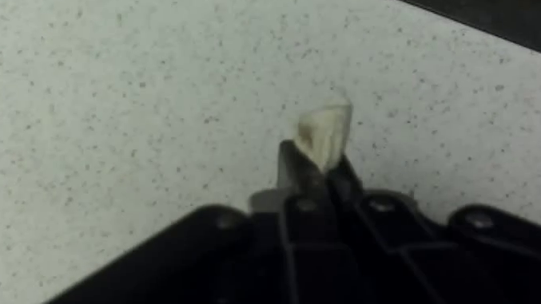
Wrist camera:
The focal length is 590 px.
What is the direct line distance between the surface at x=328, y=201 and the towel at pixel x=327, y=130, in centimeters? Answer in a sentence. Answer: The real-world distance between the surface at x=328, y=201 and the towel at pixel x=327, y=130 is approximately 3.6cm.
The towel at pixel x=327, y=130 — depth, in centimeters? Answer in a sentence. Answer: The range from the camera to the towel at pixel x=327, y=130 is 16.9cm.
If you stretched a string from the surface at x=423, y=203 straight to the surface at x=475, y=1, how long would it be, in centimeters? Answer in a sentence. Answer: The real-world distance between the surface at x=423, y=203 and the surface at x=475, y=1 is approximately 95.1cm.
